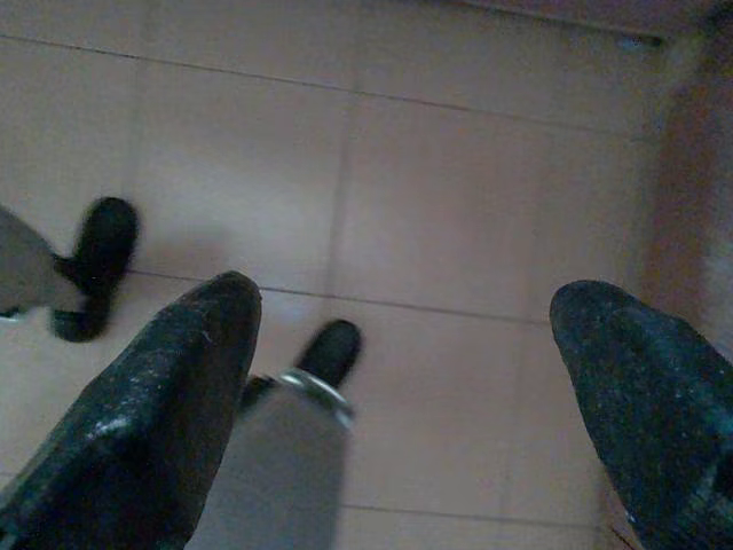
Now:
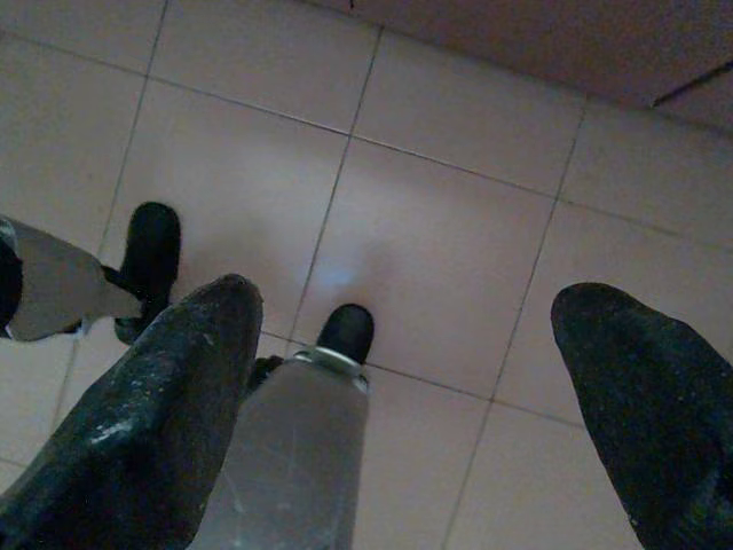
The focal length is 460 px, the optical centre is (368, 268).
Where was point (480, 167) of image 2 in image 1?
[290, 75]
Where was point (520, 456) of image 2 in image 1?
[383, 348]
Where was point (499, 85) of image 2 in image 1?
out of view
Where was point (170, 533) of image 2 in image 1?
on the gripper
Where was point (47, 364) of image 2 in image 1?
out of view
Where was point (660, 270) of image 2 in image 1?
[478, 145]
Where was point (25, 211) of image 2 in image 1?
out of view
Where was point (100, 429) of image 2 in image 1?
on the gripper
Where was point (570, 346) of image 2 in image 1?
on the gripper
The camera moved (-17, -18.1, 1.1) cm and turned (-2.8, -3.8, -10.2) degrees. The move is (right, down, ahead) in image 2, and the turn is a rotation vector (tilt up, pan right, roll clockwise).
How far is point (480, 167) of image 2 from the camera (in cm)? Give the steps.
Same point in image 1: (290, 75)
Lens distortion: small
Corrected for the turn = (290, 75) rotated by (2.8, 3.8, 10.2) degrees = (357, 41)
Disparity in y = 41 - 167 = -126 px
Pixels from centre = 41 - 268 = -227 px
Depth = (focal length · move down - pixels from centre · move ahead) / disparity = (460 · (-18.1) - (-227) · 1.1) / (-126) = (-8326 - (-249.7)) / (-126) = -8076.3 / (-126) = 64.1 cm
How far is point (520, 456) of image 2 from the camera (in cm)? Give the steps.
Same point in image 1: (383, 348)
Lens distortion: small
Corrected for the turn = (383, 348) rotated by (2.8, 3.8, 10.2) degrees = (401, 329)
Disparity in y = 329 - 456 = -127 px
Pixels from centre = 329 - 268 = 61 px
Depth = (focal length · move down - pixels from centre · move ahead) / disparity = (460 · (-18.1) - 61 · 1.1) / (-127) = (-8326 - 67.1) / (-127) = -8393.1 / (-127) = 66.1 cm
